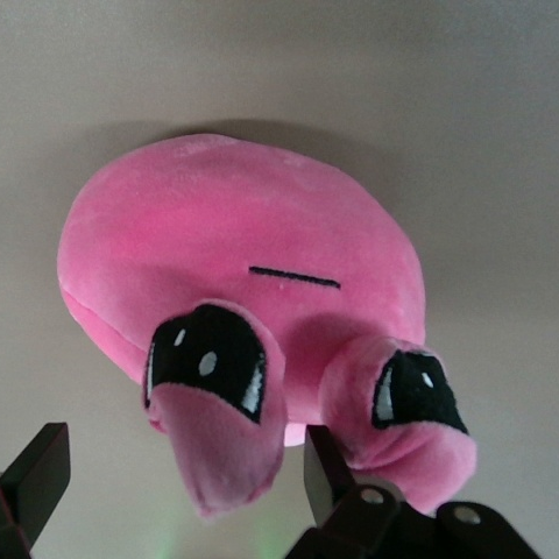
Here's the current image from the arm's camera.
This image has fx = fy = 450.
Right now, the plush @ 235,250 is 7.7 centimeters from the gripper tips.
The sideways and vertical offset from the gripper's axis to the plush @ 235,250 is 1.8 centimeters to the right and 7.4 centimeters up.
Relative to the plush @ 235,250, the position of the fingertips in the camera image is lower.
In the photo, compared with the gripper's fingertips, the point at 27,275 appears higher.
